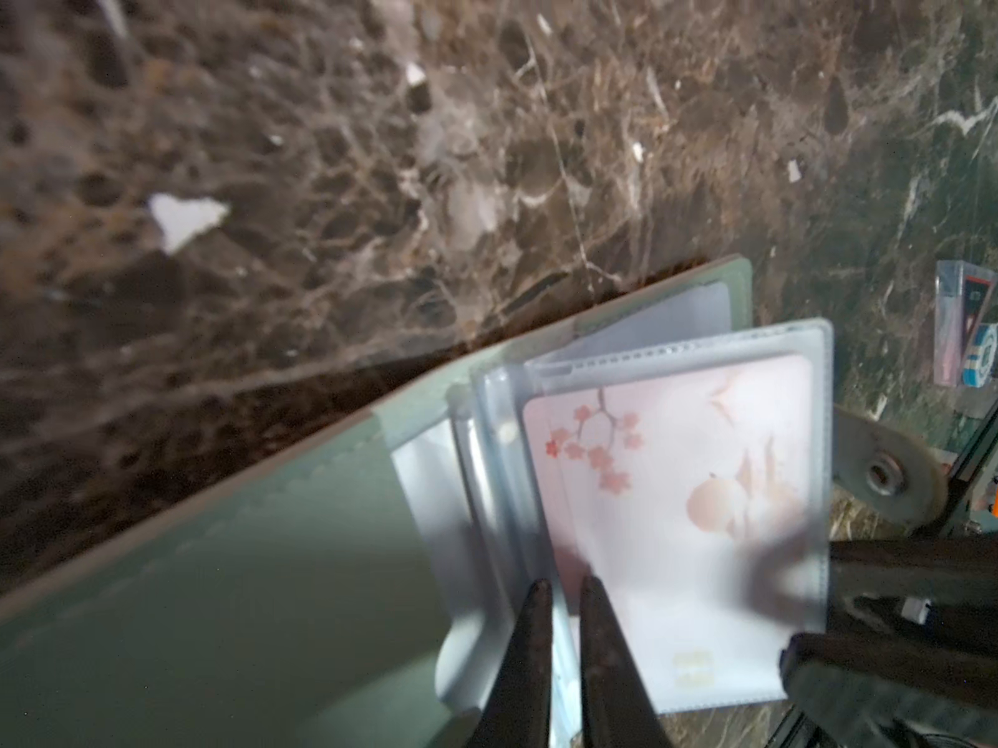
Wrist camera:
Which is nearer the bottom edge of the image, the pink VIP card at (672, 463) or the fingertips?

The fingertips are closer to the bottom edge than the pink VIP card at (672, 463).

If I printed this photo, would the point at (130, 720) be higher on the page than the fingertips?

No.

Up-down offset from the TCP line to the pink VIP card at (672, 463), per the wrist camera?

In the tool frame, the up-or-down offset from the tool line to the pink VIP card is 3.3 centimetres up.

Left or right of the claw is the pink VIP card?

Measured against the claw, the pink VIP card lies right.

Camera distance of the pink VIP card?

The camera is separated from the pink VIP card by 8.4 centimetres.

